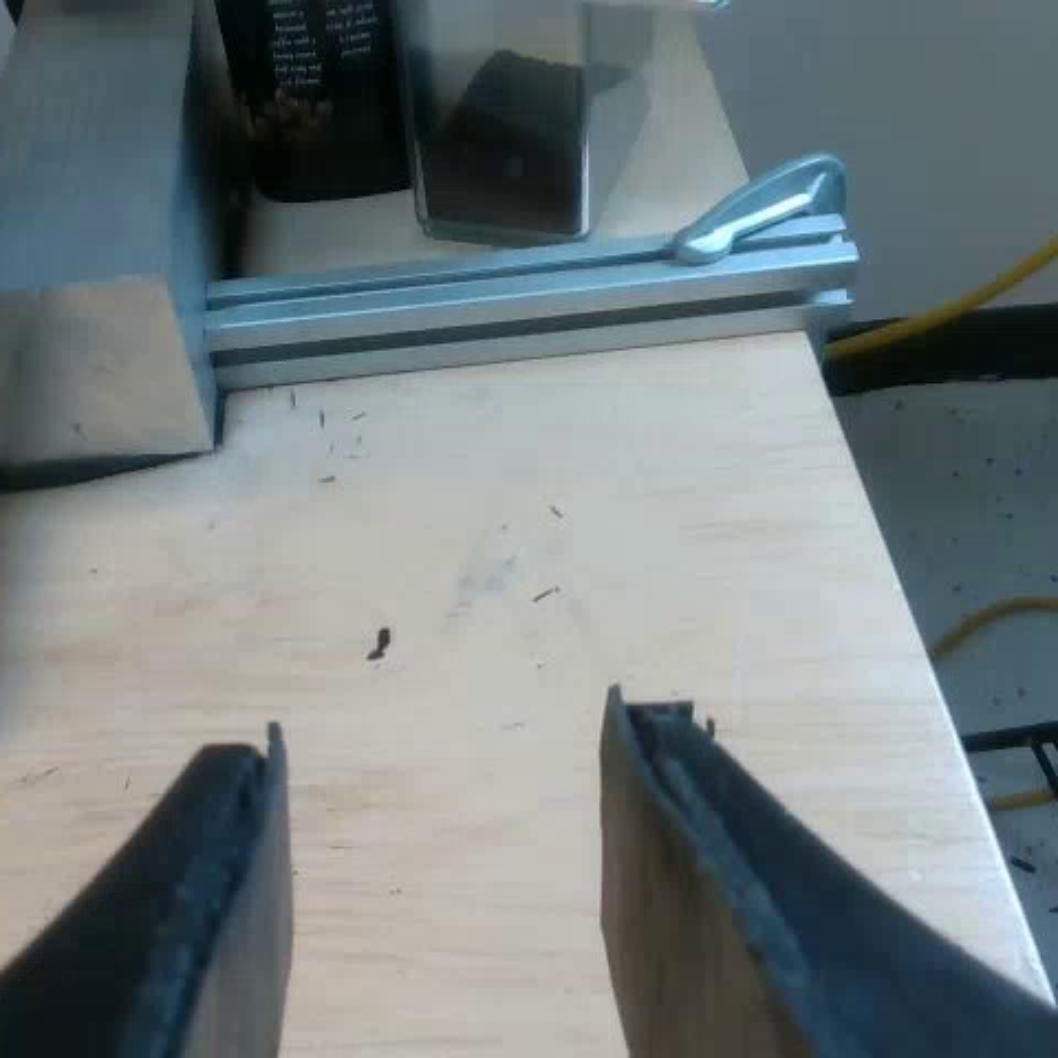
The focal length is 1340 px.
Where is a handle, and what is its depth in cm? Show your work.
Location: (805, 186)
Edges: (673, 242), (845, 175)
Span in pixels = √((845 - 673)² + (242 - 175)²) = 185 px
Physical span ≈ 7.2 cm
Depth = focal length × physical span / span in pixels = 1340 × 7.2 / 185 = 52.2 cm
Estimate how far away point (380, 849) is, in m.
0.370
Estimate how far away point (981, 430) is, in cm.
160.4
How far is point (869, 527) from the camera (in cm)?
43.5
